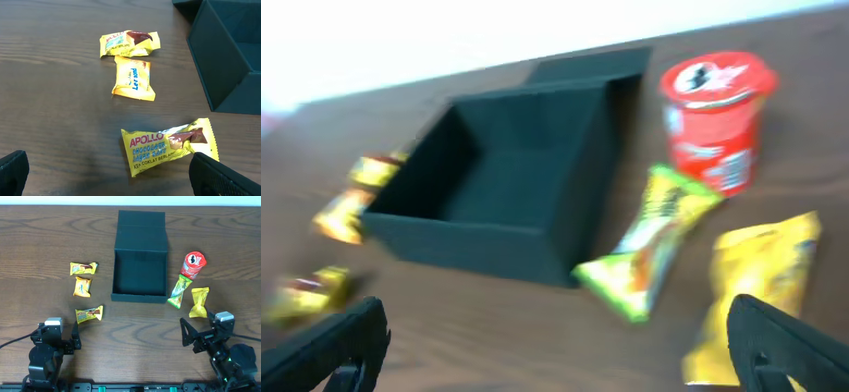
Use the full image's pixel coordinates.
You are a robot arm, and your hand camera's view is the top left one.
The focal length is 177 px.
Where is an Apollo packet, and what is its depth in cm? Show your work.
Location: (169, 146)
Edges: (126, 153), (213, 136)
Span in the image = √((213 - 126)² + (153 - 136)²) = 89 px
Real span ≈ 9.8 cm
Depth = focal length × real span / span in the image = 177 × 9.8 / 89 = 19.5 cm
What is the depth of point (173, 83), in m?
0.283
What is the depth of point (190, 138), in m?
0.191
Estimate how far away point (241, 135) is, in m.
0.228
